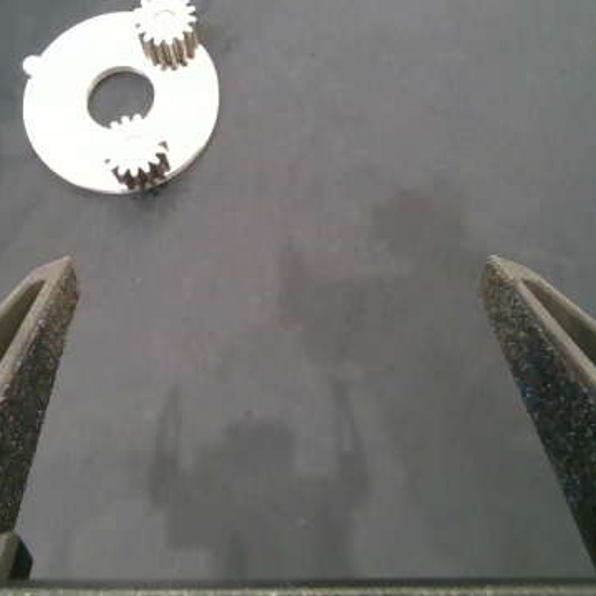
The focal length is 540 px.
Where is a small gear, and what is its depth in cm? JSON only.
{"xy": [173, 48], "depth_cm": 35.1}
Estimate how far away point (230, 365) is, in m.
0.337
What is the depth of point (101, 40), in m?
0.378
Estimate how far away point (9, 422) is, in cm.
8.7
